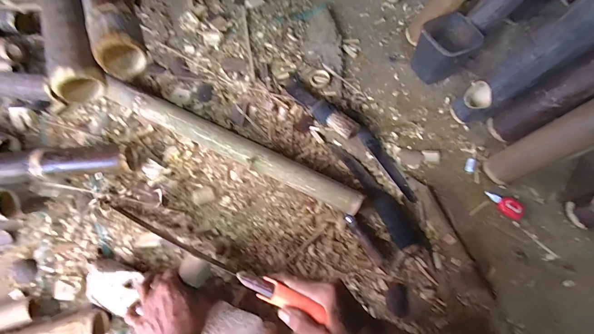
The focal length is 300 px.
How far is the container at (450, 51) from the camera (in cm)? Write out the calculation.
Endpoints: (414, 71), (469, 19)
Actual span: about 19.1 cm
Apparent span = sqrt((469 - 414)^2 + (71 - 19)^2) = 76 px
Depth = focal length * actual span / apparent span = 300 * 19.1 / 76 = 75.4 cm
